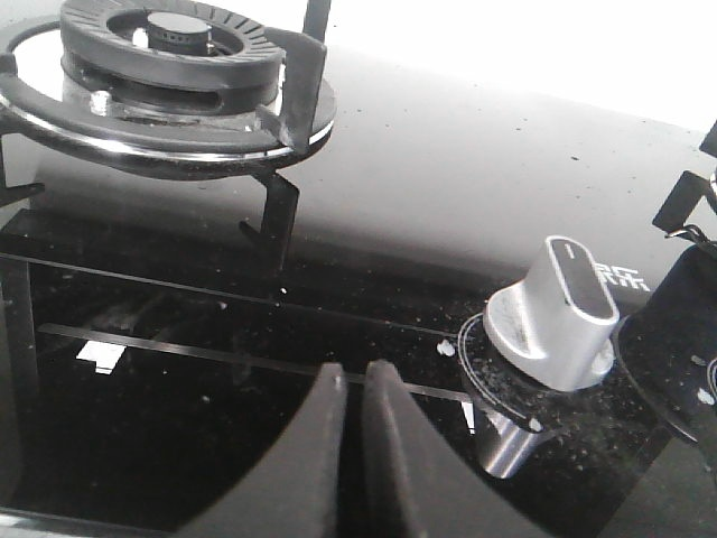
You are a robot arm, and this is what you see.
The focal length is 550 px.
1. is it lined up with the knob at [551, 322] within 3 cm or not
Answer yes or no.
No.
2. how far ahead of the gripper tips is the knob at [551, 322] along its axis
5.1 cm forward.
